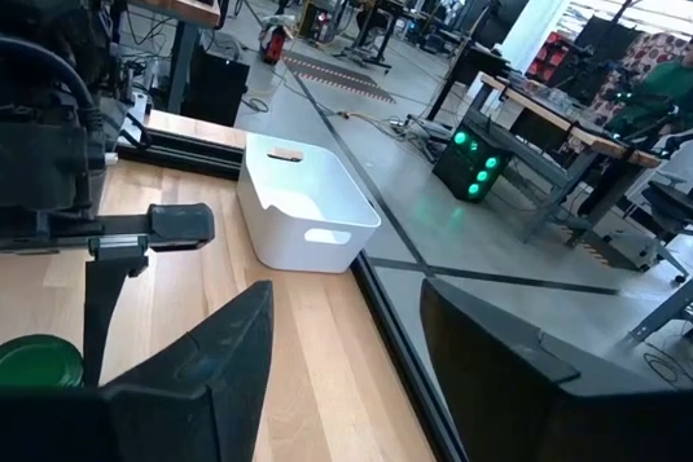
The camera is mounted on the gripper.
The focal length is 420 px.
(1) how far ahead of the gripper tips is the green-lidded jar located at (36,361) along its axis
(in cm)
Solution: About 7.2 centimetres along the axis.
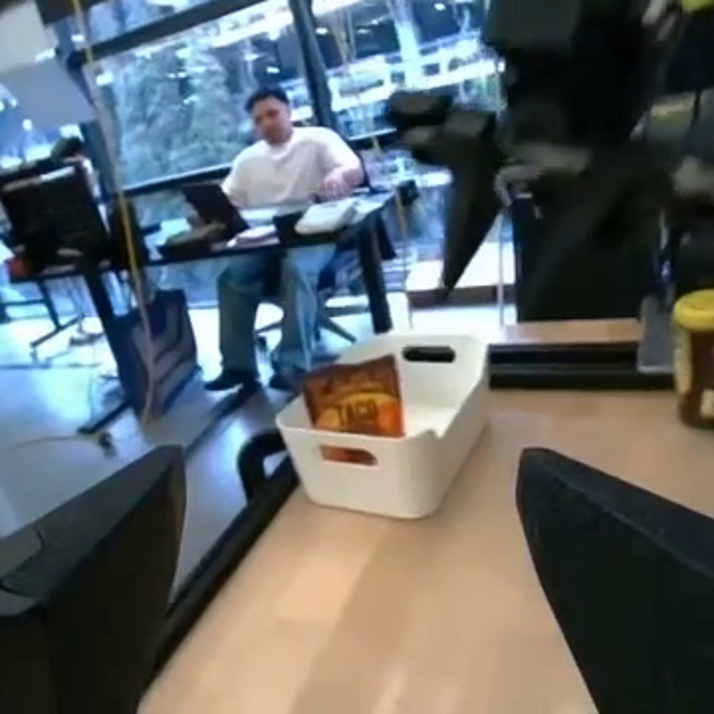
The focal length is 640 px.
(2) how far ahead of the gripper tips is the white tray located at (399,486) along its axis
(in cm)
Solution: About 34.5 centimetres along the axis.
